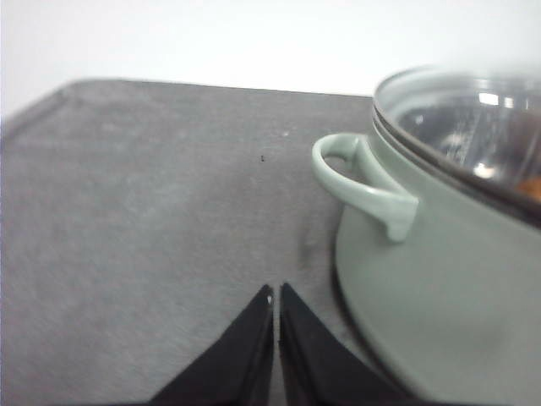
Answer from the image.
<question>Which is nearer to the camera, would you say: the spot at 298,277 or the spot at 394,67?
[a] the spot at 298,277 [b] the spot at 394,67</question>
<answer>[a] the spot at 298,277</answer>
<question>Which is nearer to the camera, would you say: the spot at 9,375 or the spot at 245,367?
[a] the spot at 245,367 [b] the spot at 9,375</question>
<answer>[a] the spot at 245,367</answer>
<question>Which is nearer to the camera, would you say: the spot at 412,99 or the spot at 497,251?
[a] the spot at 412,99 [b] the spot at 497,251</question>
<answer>[b] the spot at 497,251</answer>
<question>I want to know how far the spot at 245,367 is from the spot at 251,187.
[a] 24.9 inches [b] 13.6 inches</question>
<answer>[b] 13.6 inches</answer>
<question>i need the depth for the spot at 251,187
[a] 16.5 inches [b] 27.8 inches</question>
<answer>[a] 16.5 inches</answer>
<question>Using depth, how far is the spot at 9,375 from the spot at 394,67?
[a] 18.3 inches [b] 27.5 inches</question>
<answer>[b] 27.5 inches</answer>
